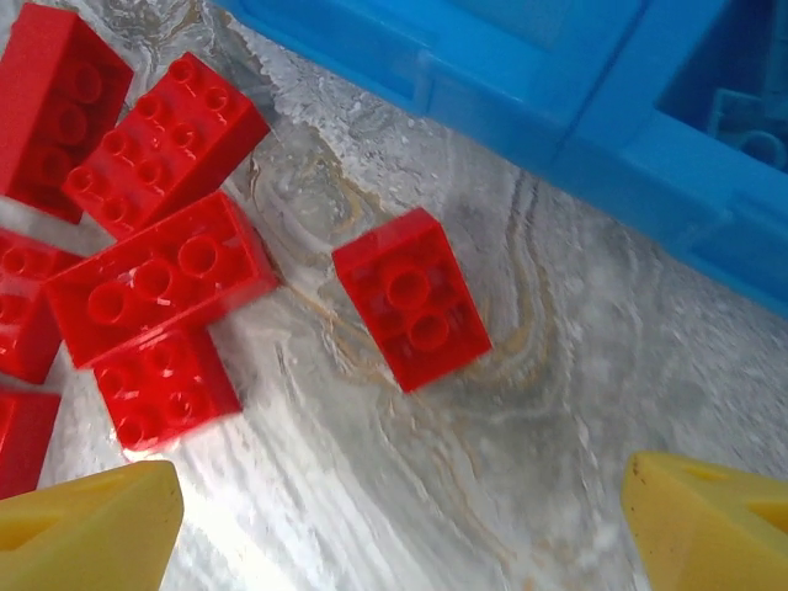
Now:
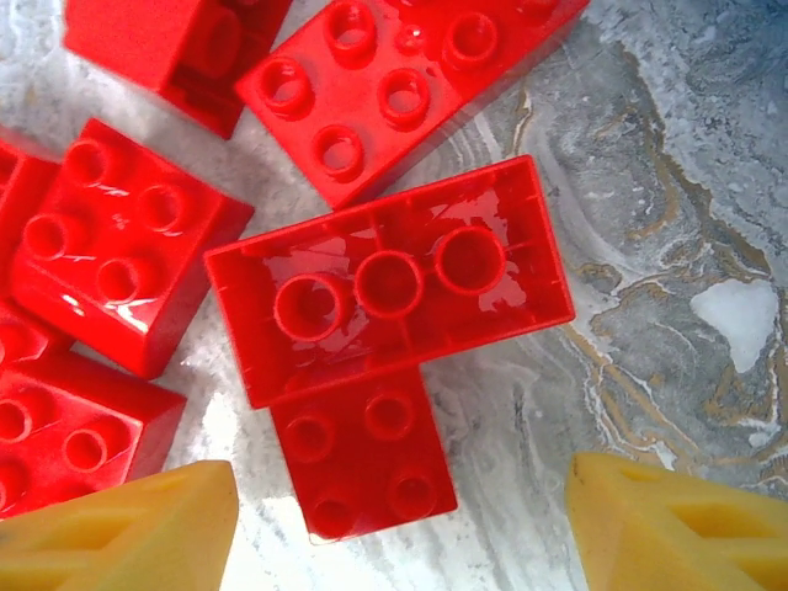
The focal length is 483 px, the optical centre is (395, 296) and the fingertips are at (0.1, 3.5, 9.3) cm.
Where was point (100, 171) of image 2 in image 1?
out of view
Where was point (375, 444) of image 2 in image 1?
[159, 382]
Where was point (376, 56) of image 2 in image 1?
[138, 155]
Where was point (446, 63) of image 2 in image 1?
[174, 152]
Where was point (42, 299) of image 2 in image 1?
out of view
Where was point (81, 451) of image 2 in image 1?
out of view
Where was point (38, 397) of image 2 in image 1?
out of view
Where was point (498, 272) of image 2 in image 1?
[215, 259]
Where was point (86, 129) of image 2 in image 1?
out of view
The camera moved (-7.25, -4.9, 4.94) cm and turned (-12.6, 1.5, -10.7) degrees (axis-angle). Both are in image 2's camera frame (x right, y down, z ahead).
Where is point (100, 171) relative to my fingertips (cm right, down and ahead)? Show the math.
Same point in image 1: out of view, so can't triangulate
Depth by eye ≈ 9.5 cm
Right of the camera = (x - centre x) * depth / focal length = (100 - 395) * 9.5 / 483 = -5.8 cm
Down from the camera = (y - centre y) * depth / focal length = (171 - 296) * 9.5 / 483 = -2.5 cm
Offset = (right, down, depth) - fingertips = (-5.8, -2.5, 9.5) - (0.1, 3.5, 9.3) = (-5.9, -6.0, 0.2) cm
Between the fingers? no
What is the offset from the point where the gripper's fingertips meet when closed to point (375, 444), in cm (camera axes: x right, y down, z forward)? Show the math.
Same point in image 1: (159, 382)
Lens distortion: small
With the camera's turn undone = (159, 382) rotated by (12.6, -1.5, 10.7) degrees = (142, 229)
Disparity in x = 142 - 375 = -233 px
Pixels from centre = 142 - 395 = -253 px
Depth = (focal length * move right - pixels from centre * move ahead) / disparity = (483 * (-7.25) - (-253) * 4.94) / (-233) = (-3501.75 - (-1249.82)) / (-233) = -2251.93 / (-233) = 9.7 cm
Right of the camera = (x - centre x) * depth / focal length = (375 - 395) * 9.7 / 483 = -0.4 cm
Down from the camera = (y - centre y) * depth / focal length = (444 - 296) * 9.7 / 483 = 3.0 cm
Offset = (right, down, depth) - fingertips = (-0.4, 3.0, 9.7) - (0.1, 3.5, 9.3) = (-0.5, -0.5, 0.4) cm
Between the fingers? maybe
